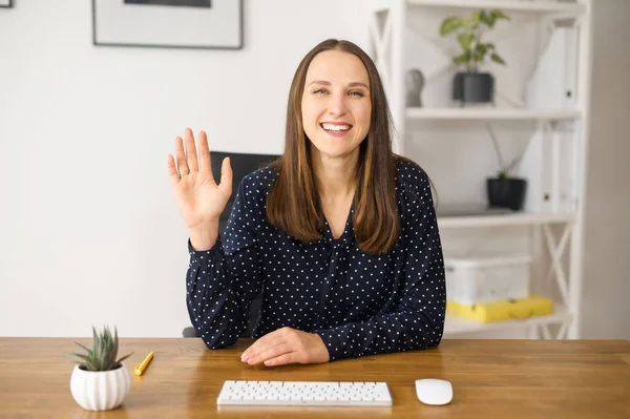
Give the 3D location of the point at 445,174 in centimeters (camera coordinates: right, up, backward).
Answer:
(51, 14, -302)

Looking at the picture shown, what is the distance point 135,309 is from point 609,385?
183 centimetres

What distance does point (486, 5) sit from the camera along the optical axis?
8.74 feet

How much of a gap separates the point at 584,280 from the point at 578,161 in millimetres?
656

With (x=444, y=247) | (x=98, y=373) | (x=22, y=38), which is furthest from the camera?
(x=444, y=247)

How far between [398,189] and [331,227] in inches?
7.1

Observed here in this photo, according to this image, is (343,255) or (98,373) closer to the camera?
(98,373)

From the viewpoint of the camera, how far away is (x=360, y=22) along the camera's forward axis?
2801mm

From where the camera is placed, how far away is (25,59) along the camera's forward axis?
101 inches

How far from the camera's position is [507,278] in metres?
2.82

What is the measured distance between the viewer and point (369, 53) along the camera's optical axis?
108 inches

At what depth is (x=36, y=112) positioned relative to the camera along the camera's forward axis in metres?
2.60

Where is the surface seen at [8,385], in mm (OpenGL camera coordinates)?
(-502, -289, -1264)

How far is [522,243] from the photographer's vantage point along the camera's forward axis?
3215 millimetres

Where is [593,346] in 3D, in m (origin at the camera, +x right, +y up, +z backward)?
(0.56, -0.28, -1.56)

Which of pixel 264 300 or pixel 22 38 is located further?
pixel 22 38

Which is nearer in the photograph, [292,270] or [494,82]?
[292,270]

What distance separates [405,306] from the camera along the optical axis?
1667mm

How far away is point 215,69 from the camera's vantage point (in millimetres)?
2713

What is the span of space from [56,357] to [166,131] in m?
1.39

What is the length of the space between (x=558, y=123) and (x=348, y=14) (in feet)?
3.03

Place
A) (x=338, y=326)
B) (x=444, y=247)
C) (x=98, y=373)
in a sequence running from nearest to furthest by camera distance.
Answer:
1. (x=98, y=373)
2. (x=338, y=326)
3. (x=444, y=247)

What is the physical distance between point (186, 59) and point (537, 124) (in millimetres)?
1425
